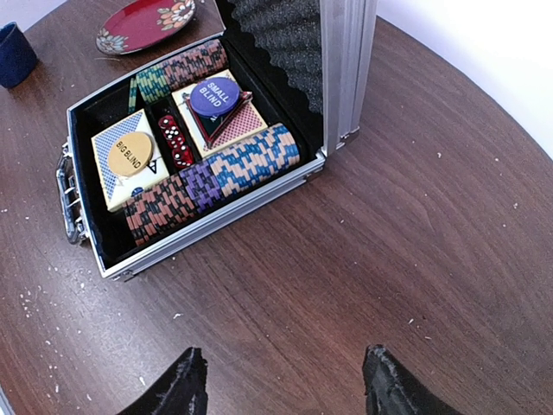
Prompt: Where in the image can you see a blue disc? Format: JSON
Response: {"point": [214, 96]}

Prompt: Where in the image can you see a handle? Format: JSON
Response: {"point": [68, 194]}

